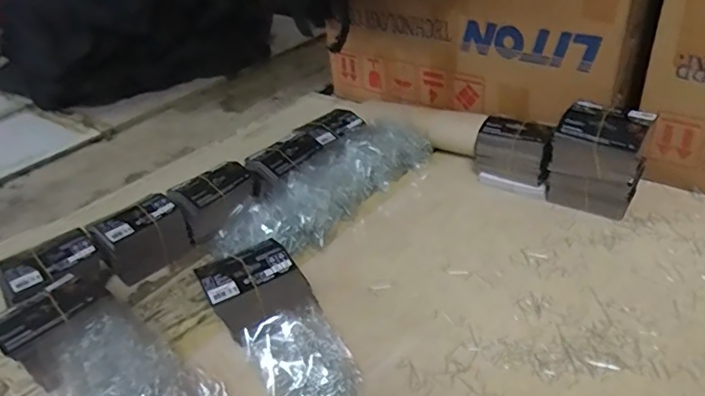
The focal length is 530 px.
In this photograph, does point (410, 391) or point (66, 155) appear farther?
point (66, 155)

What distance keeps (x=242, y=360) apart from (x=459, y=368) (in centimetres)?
22.3

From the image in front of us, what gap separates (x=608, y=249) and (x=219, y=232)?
497 mm

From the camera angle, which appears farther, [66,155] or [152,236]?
[66,155]

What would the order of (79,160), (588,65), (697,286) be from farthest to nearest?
(79,160), (588,65), (697,286)

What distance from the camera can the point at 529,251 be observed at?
25.90 inches

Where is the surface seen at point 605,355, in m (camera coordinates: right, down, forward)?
(0.250, 0.156, 0.525)

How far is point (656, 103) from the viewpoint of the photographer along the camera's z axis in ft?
2.348

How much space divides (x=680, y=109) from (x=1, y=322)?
0.843 metres

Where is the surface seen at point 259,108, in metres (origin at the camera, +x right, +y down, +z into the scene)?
(-0.204, -0.196, 1.155)

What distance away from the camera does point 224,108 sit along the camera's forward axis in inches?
44.28

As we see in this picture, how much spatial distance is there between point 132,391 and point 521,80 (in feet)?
2.242

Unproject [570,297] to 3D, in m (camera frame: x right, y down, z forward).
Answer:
(0.244, 0.111, 0.593)

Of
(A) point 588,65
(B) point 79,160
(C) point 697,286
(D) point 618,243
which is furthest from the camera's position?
(B) point 79,160

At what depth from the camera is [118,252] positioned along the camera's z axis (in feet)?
2.133

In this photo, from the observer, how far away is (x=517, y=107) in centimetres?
85.4

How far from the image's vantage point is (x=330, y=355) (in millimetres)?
531

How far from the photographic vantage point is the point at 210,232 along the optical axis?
72.5cm

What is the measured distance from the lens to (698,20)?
63.8 centimetres

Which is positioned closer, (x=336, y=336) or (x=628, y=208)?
(x=336, y=336)

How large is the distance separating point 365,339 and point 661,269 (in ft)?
1.161

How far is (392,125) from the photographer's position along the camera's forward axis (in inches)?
33.23

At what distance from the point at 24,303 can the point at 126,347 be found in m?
0.131
